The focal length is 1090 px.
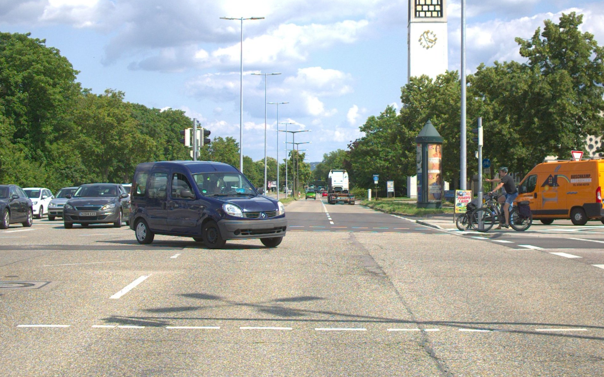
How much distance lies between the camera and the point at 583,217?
40894 millimetres

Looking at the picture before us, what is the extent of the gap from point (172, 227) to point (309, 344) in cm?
1338

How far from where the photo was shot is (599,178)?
4019cm

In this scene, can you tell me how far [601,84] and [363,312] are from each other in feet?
151

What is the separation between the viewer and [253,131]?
189ft

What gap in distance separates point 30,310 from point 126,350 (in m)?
2.72

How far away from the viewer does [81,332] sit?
397 inches

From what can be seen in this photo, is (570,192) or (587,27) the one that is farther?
(587,27)

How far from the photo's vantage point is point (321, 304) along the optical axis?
12.4 meters

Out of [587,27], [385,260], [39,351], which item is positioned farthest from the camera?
[587,27]

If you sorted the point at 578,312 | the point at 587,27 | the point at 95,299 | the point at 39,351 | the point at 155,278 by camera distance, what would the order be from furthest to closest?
the point at 587,27, the point at 155,278, the point at 95,299, the point at 578,312, the point at 39,351

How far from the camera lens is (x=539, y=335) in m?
10.3

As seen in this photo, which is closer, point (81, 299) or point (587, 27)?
point (81, 299)

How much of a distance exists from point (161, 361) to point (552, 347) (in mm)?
3413

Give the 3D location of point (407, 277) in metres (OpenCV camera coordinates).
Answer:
(1.49, 1.26, 15.42)

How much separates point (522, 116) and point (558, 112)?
188 cm

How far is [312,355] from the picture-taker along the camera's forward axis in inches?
353

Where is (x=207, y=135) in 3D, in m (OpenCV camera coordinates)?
(-3.07, -1.72, 35.65)

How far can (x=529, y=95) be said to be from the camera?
54.6 metres

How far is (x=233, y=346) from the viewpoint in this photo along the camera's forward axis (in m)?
9.48

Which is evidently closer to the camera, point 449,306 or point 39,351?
point 39,351

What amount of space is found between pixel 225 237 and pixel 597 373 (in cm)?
1343

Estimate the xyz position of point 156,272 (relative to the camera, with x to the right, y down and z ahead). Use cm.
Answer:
(-212, 121, 1586)
